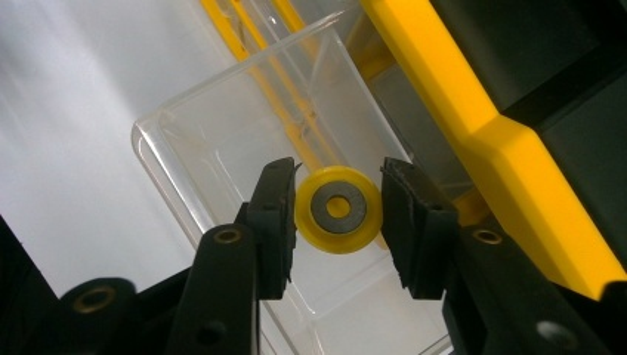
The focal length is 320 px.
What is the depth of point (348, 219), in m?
0.088
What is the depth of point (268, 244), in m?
0.075
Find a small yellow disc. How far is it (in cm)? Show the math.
Position in the image: (358, 216)
Edge pixels: (338, 166), (338, 253)
Size in the image = 253 - 166 = 87 px
Physical size: about 2.4 cm
Depth = focal length * physical size / size in the image = 320 * 2.4 / 87 = 8.8 cm
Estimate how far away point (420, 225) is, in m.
0.074
